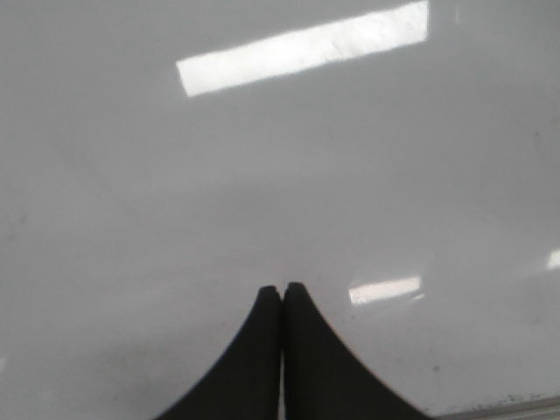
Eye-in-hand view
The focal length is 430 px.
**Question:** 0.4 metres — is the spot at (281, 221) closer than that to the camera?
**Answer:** Yes.

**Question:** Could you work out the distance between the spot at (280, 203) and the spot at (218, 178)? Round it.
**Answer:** Around 0.03 metres, point to point.

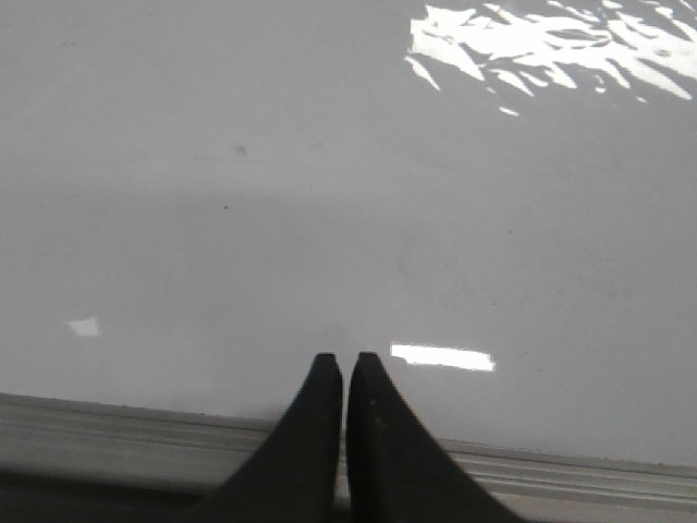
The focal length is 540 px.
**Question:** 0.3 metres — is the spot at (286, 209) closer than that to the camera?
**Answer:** Yes.

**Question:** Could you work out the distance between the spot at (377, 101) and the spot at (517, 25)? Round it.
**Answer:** Around 0.05 metres, point to point.

